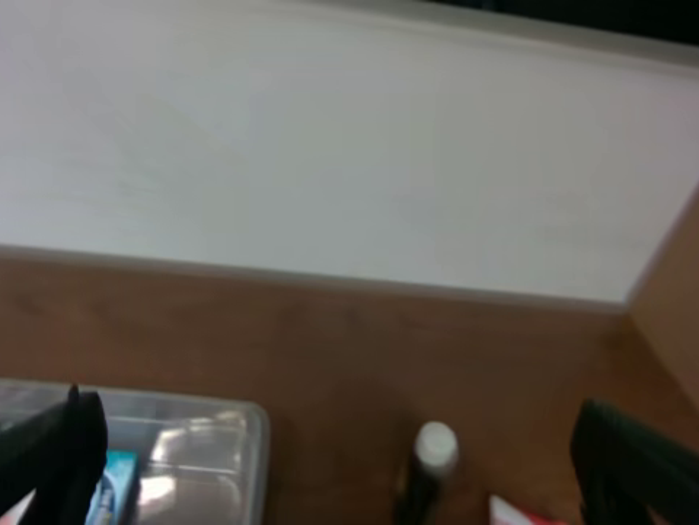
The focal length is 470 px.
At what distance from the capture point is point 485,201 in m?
0.650

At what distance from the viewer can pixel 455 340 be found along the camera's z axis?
653mm

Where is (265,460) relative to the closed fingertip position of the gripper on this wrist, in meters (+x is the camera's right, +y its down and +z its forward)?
(-0.078, 0.156, 0.358)

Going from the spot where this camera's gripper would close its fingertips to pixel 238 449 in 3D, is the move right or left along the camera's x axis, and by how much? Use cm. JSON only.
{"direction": "left", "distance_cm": 10.0}

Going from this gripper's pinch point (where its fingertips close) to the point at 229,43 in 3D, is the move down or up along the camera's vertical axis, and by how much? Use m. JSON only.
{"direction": "up", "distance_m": 0.274}

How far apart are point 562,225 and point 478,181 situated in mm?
154

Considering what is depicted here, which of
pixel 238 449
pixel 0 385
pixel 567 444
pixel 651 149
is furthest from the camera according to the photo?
pixel 651 149

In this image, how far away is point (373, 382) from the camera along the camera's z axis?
570mm

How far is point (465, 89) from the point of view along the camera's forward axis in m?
0.558

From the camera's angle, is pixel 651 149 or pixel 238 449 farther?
pixel 651 149

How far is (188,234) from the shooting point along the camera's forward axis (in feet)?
2.119

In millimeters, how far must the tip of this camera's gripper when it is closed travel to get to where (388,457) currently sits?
435

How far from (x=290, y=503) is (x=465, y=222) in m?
0.422

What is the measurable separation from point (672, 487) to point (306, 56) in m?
0.534

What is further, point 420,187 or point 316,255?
point 316,255

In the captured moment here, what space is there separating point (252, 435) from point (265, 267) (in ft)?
1.019

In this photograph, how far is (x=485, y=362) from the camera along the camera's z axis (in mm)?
629

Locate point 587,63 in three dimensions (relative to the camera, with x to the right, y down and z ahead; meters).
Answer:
(0.277, -0.232, 0.552)

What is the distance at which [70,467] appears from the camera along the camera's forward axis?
0.085 metres

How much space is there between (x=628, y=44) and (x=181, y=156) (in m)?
0.548

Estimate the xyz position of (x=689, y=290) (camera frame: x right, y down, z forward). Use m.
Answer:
(0.470, 0.039, 0.660)

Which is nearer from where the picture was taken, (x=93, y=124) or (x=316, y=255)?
(x=93, y=124)

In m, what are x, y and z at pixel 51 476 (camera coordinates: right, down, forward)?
(-0.052, 0.037, 0.080)

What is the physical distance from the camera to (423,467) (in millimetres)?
395

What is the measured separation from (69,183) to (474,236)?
0.547m

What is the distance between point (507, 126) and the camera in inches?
23.17

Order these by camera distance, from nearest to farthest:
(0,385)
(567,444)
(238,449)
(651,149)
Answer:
1. (0,385)
2. (238,449)
3. (567,444)
4. (651,149)
